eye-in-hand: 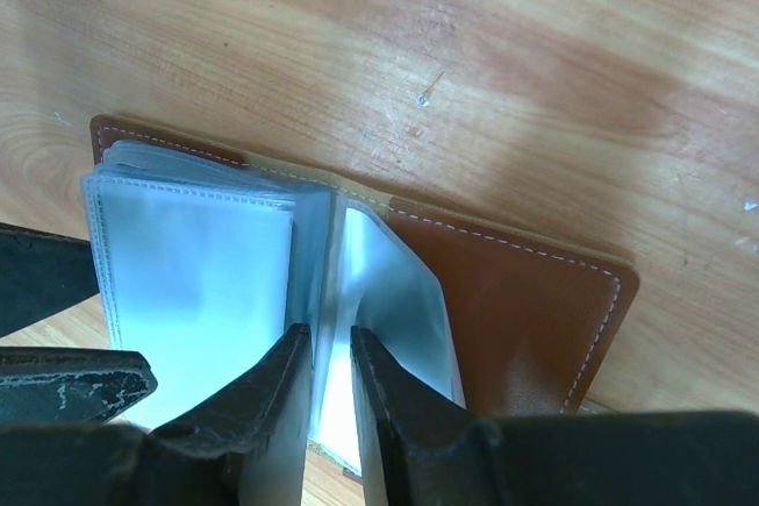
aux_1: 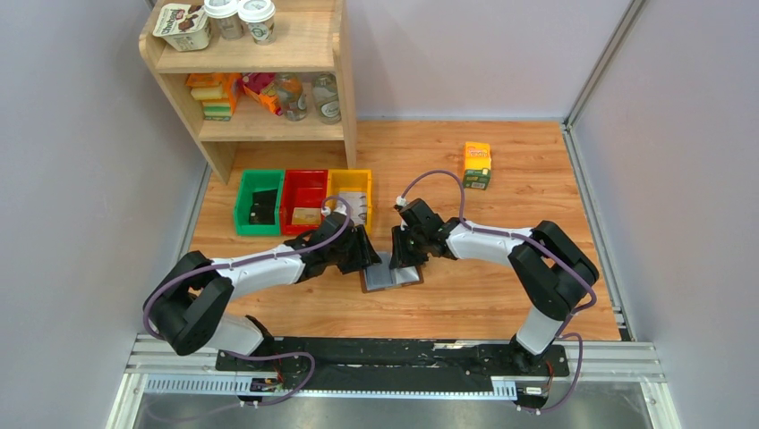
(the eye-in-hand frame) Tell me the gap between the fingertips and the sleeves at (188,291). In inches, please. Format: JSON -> {"result_in": 1.6}
